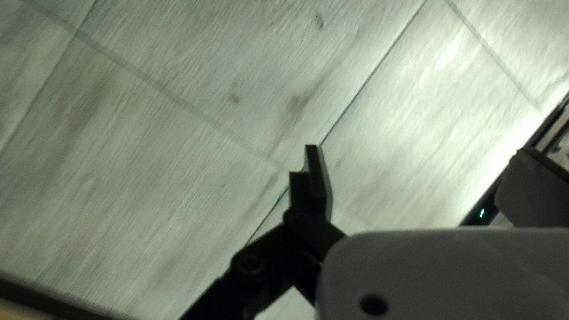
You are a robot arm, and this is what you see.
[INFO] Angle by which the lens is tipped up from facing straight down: 23°
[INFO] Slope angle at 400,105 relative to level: 0°
